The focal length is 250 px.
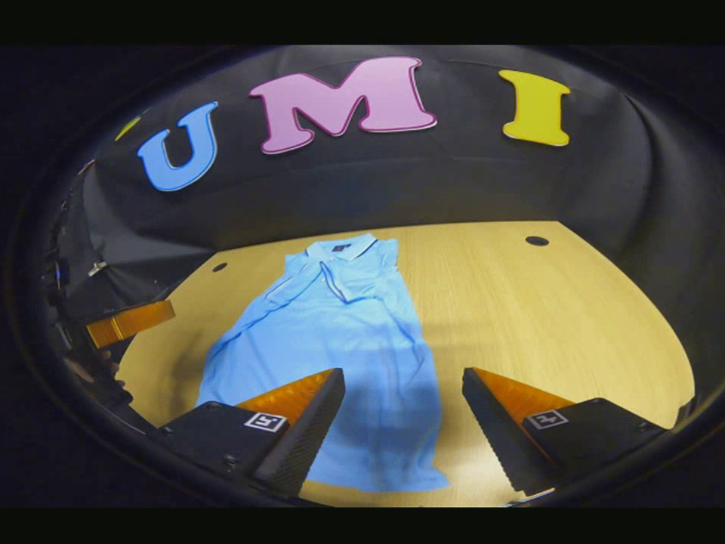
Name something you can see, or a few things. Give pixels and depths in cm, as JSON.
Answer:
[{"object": "light blue polo shirt", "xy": [338, 340], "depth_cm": 35.0}, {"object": "table", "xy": [558, 318], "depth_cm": 27.3}]

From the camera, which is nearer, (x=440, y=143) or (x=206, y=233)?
(x=440, y=143)

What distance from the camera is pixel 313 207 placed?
1.976 feet

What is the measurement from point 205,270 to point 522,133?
104.5 centimetres

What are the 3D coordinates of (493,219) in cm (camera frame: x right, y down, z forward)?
(35.3, -16.8, 57.5)

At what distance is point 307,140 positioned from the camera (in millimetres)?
435

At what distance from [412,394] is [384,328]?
0.425 ft

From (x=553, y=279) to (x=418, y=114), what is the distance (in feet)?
1.477

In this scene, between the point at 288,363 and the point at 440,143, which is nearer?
the point at 288,363

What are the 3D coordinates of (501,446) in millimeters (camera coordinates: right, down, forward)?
(53, 83, 61)

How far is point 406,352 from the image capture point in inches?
11.82

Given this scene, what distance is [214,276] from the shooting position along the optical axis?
0.682 metres

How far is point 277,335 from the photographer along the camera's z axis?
1.257 feet

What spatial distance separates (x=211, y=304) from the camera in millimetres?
560

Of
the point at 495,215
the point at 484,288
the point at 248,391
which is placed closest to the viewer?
the point at 248,391

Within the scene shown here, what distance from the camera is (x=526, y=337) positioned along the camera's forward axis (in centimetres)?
26.6

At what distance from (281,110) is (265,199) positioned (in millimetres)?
277

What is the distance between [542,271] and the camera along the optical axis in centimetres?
37.3
